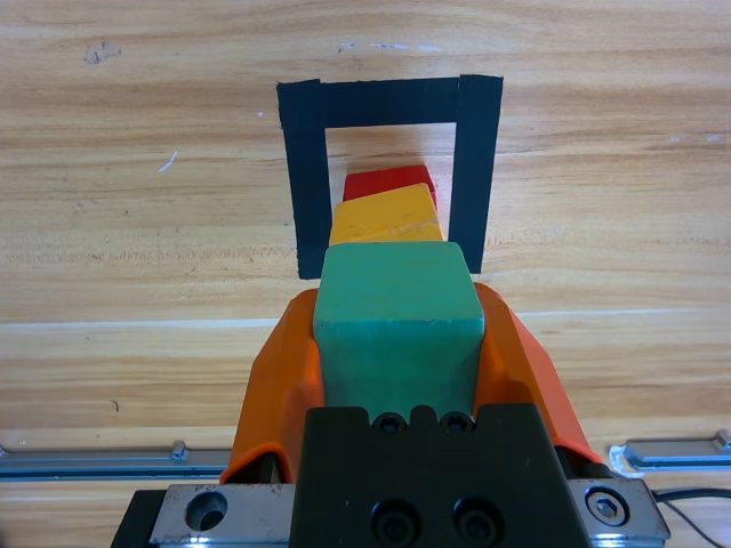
Question: Tell me: the yellow cube at <386, 216> or the green cube at <396, 320>, which is nearer the camera?
Answer: The green cube.

Question: I need to know which of the surface at <85, 504> and the surface at <260, 183> is farther from the camera.
Answer: The surface at <85, 504>.

Question: Kindly provide the distance between the yellow cube at <386, 216> and the surface at <85, 504>.
Answer: 37.2 centimeters.

Question: Distance, the green cube at <396, 320> to the surface at <141, 526>?
Answer: 6.5 centimeters.

Question: Who is nearer to the camera, the surface at <458, 371> or the surface at <141, 526>?
Answer: The surface at <141, 526>.

Question: Find the distance between the surface at <535, 120> and the camera.
Answer: 21.1 centimeters.

Question: I want to know how far the surface at <35, 21> is from the camera.
Answer: 19.1 centimeters.

Question: Range to the surface at <588, 47>?
Answer: 19.5 centimeters.

